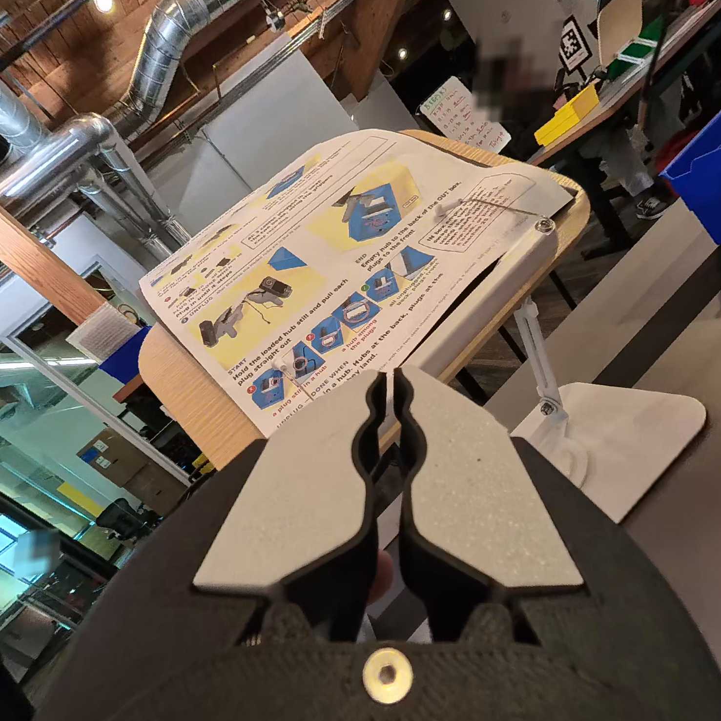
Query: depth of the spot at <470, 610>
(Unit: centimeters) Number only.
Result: 6.1
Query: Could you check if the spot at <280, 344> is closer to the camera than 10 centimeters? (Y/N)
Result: N
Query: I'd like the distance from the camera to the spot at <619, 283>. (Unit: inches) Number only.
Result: 19.9
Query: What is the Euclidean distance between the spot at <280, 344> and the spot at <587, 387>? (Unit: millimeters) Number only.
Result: 301
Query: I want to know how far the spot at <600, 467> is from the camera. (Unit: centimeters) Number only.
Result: 28.9
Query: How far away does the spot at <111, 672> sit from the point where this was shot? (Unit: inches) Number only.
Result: 2.0
